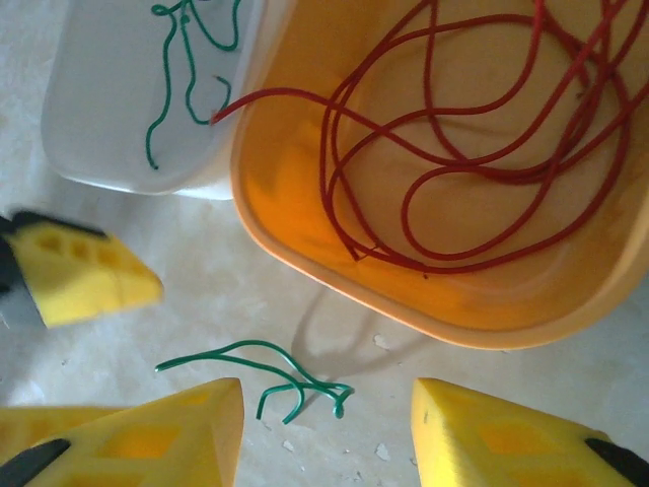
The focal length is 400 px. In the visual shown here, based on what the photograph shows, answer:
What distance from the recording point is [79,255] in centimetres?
18.0

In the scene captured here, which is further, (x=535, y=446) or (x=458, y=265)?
(x=458, y=265)

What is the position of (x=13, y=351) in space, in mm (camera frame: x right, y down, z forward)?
(-271, 90, 344)

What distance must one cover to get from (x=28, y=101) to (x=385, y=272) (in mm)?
407

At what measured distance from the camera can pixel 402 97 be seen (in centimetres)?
21.8

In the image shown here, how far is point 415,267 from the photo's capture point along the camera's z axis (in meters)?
0.20

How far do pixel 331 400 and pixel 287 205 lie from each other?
0.11 m

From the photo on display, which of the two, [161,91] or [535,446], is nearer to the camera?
[535,446]

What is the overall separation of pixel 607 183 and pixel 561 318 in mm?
84

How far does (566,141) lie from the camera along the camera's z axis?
0.18m

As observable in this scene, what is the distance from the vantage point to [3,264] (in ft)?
0.54

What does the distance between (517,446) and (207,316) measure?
218 millimetres

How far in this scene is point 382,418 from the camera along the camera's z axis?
0.664 ft

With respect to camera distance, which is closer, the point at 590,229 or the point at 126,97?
the point at 590,229

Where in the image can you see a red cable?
(456, 152)

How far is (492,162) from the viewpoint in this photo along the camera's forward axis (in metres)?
0.19

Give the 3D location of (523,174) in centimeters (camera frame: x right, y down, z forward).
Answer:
(9.2, -3.4, 18.4)

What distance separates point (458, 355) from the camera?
0.19 meters
